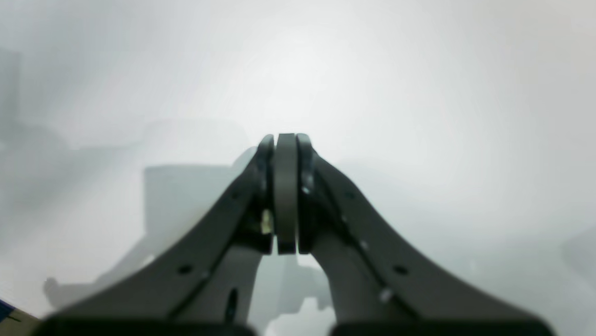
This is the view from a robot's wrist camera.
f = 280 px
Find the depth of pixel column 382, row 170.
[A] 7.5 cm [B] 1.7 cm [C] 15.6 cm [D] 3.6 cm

C

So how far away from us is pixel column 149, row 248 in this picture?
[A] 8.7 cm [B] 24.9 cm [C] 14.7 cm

C

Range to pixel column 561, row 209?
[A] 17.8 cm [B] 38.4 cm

A

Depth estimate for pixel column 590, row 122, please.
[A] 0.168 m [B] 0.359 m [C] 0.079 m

A

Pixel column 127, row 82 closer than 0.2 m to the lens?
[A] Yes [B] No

A

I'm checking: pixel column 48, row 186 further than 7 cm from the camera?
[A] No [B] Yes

B

